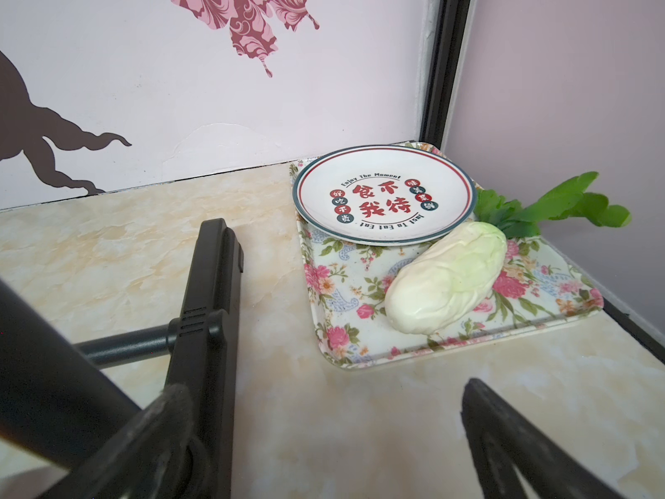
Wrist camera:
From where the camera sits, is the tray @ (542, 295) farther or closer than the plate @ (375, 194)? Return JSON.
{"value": "closer"}
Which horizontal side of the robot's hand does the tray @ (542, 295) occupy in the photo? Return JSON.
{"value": "right"}
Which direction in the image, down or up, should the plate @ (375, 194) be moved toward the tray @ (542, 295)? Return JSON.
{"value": "down"}
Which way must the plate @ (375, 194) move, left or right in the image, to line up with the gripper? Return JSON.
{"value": "left"}
